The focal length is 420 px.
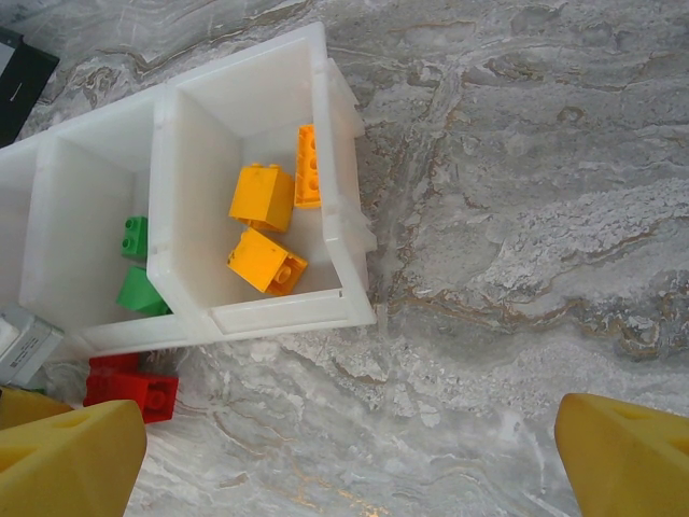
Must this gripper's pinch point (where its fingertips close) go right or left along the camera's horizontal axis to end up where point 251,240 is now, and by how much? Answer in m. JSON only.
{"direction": "left", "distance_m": 0.067}

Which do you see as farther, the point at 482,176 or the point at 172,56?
the point at 172,56

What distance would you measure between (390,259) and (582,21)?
0.201 metres

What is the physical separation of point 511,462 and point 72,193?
36.9cm

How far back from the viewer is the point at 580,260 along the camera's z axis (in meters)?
0.244

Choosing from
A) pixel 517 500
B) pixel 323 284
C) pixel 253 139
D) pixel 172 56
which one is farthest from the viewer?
pixel 172 56

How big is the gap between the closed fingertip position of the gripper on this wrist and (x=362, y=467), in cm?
19.7

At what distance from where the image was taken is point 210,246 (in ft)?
0.971

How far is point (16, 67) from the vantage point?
0.460 m

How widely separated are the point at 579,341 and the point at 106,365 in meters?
0.339

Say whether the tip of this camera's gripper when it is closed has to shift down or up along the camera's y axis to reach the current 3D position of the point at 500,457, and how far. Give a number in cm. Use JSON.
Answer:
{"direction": "down", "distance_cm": 7.8}

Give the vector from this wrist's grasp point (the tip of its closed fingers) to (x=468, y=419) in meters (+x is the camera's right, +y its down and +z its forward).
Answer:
(0.072, 0.060, 0.155)

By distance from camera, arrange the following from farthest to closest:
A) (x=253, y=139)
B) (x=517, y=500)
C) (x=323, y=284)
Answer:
(x=253, y=139)
(x=323, y=284)
(x=517, y=500)

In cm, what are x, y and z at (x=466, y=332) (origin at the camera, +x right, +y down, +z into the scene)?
(7.5, 4.5, 25.9)

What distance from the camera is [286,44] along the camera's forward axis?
259mm

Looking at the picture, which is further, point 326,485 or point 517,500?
point 326,485

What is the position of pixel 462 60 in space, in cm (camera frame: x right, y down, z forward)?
(8.3, -14.2, 30.0)

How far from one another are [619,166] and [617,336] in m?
0.100

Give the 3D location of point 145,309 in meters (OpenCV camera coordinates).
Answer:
(-0.160, 0.040, 0.333)

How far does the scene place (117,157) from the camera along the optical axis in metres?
0.363

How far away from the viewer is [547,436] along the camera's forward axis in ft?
0.759

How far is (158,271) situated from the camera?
258 millimetres

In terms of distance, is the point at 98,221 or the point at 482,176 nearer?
the point at 482,176

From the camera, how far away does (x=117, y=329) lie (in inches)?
12.09

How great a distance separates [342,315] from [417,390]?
0.068m

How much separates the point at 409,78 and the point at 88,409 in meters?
0.299

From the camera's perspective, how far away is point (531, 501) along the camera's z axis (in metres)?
0.227
